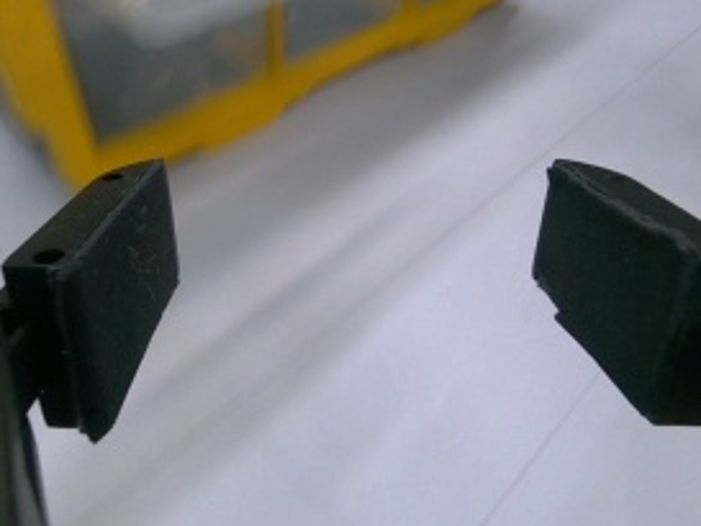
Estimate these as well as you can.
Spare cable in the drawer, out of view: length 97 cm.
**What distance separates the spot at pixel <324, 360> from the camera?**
The camera is 0.224 meters from the spot at pixel <324, 360>.

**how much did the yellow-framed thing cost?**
Can't tell its price from a photo.

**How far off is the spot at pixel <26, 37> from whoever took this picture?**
Looks like 0.214 meters.

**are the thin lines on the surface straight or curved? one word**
Straight

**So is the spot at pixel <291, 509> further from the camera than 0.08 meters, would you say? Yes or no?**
Yes

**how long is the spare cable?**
97 cm

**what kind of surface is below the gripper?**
It's a flat, pale whitish surface with thin straight lines across it.

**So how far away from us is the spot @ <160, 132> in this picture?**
Maybe 0.283 meters.

